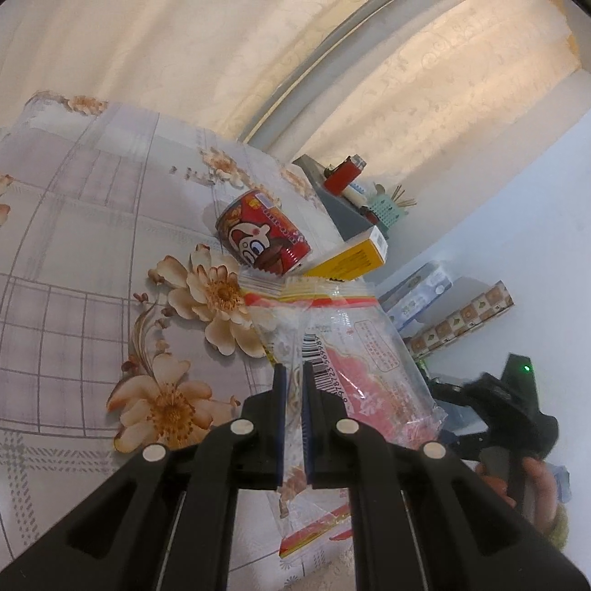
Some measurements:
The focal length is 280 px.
What does the red cartoon can at [254, 228] measure across in cm?
9.2 centimetres
i need the depth for the yellow box at [360, 255]
(Unit: cm)
25.8 centimetres
Tell me the distance from the viewpoint to the red cartoon can at [254, 228]. (Unit: cm)
27.0 centimetres
